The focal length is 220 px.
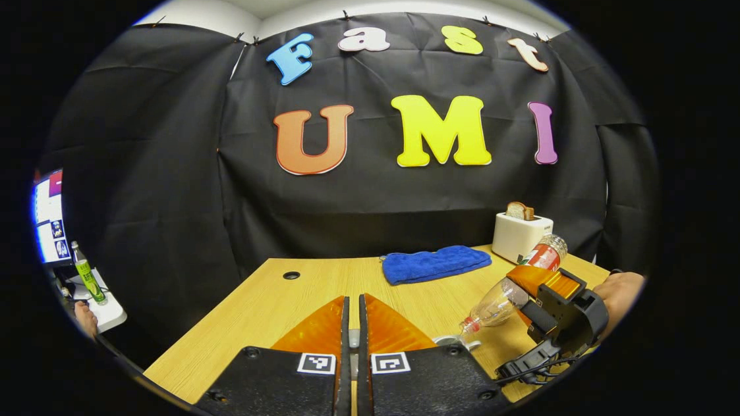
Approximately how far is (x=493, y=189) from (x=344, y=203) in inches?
21.13

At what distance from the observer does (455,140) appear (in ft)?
2.194

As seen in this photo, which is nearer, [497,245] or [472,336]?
[472,336]

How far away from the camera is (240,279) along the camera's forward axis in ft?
2.366

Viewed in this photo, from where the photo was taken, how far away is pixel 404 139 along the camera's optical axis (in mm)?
680

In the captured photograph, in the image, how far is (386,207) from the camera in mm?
686

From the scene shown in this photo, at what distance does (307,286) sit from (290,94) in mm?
822

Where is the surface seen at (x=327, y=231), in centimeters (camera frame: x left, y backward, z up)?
(14.6, -71.8, -9.3)

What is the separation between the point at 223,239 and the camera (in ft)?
2.233

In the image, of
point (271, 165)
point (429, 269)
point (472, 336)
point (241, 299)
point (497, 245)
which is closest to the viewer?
point (472, 336)

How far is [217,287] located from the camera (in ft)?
2.036

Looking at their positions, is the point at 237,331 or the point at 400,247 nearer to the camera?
the point at 237,331

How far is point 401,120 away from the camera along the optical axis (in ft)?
2.228

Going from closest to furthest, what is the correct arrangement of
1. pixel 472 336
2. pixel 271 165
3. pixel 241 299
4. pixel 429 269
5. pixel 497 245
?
1. pixel 472 336
2. pixel 241 299
3. pixel 429 269
4. pixel 497 245
5. pixel 271 165

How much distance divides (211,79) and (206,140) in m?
0.363

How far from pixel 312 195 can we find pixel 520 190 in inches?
30.77

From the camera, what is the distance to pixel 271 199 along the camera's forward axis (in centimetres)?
70.9

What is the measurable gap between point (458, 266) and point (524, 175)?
48.2cm

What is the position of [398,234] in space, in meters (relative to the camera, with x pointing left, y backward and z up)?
(-0.097, -0.704, -0.100)

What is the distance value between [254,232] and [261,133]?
45.3cm

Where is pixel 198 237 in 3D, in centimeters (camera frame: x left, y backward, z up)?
(62.8, -58.1, -12.3)

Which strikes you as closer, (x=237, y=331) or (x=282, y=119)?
(x=237, y=331)

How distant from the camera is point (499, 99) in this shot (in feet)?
2.056
